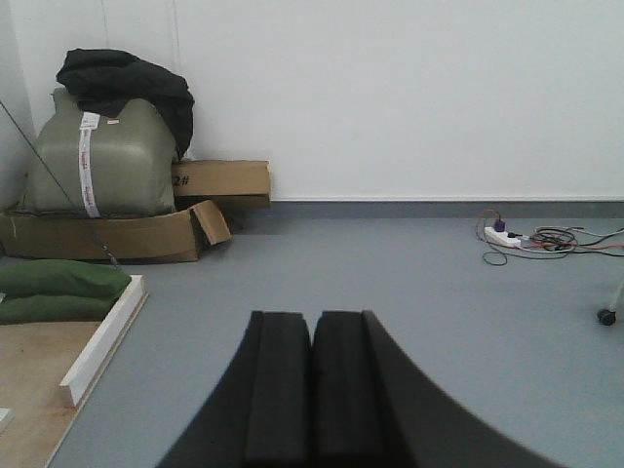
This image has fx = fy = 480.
Checking: how far is the surface at (46, 44) from my camera right now, in m? Answer in a sentence. The surface at (46, 44) sits about 2.41 m away.
Does the surface at (424, 347) or the surface at (229, 15) sit farther from the camera? Answer in a sentence. The surface at (229, 15) is deeper.
Assess if the surface at (331, 167) is at a larger distance from the camera than the surface at (139, 295). Yes.
What distance separates the surface at (163, 135) from the camera, in m? Tell me briefly. Roughly 2.25 m.
